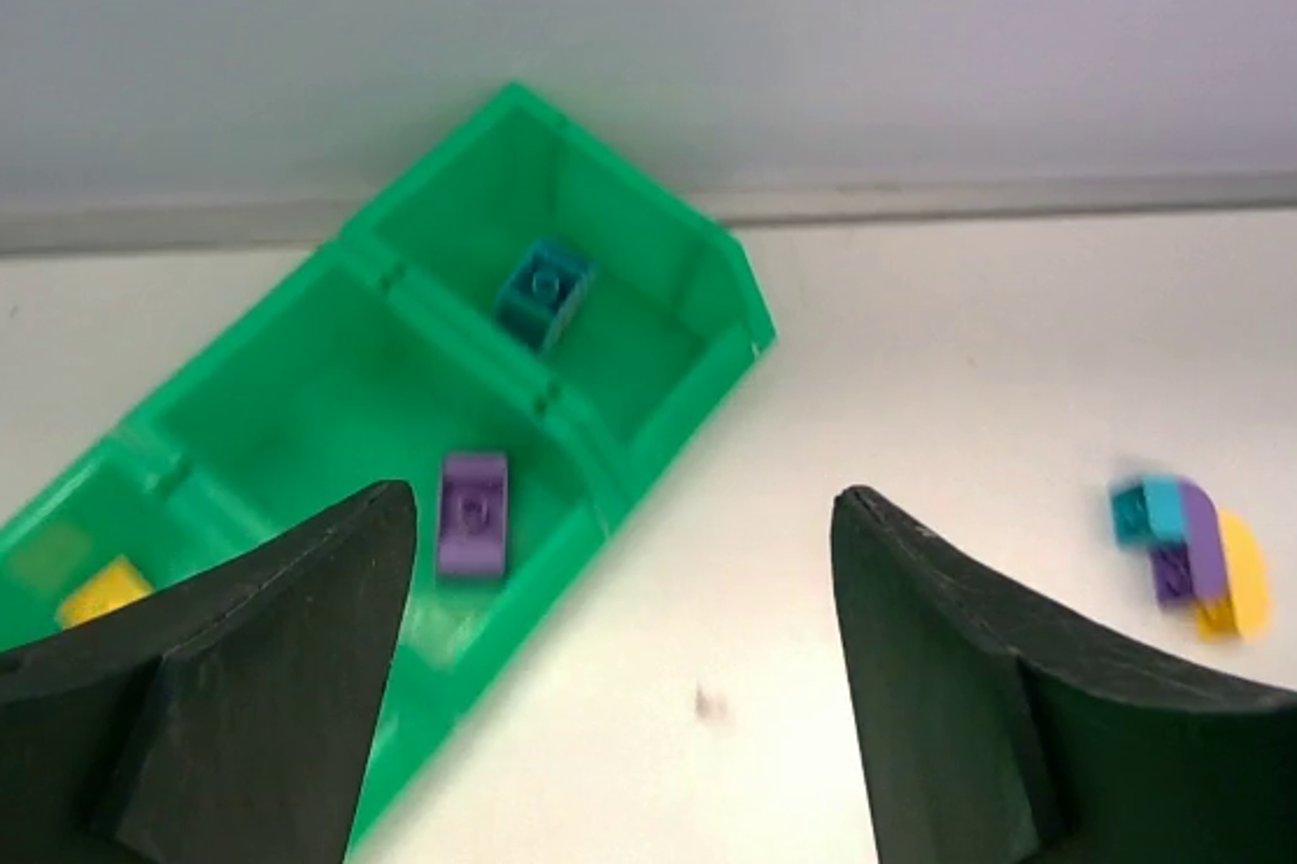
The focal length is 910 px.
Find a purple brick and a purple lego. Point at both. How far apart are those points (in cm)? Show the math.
Purple brick: at (1205, 546), depth ≈ 45.3 cm
Purple lego: at (476, 478), depth ≈ 42.7 cm
Gap across the image ≈ 36.2 cm
Depth gap = 45.3 − 42.7 = 2.6 cm
Distance = √(gap across the image² + depth gap²) = √(36.2² + 2.6²) = 36.3 cm
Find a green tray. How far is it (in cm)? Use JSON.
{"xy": [371, 366], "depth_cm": 45.8}
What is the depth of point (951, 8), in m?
0.429
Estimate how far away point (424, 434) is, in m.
0.452
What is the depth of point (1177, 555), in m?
0.461
